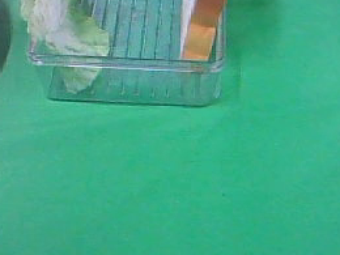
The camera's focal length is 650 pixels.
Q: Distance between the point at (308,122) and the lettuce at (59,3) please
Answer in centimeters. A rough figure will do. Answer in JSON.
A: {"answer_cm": 20}
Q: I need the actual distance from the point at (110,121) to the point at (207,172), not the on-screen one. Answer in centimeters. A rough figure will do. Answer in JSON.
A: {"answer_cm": 8}
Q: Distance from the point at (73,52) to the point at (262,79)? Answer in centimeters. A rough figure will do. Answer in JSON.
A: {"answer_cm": 14}
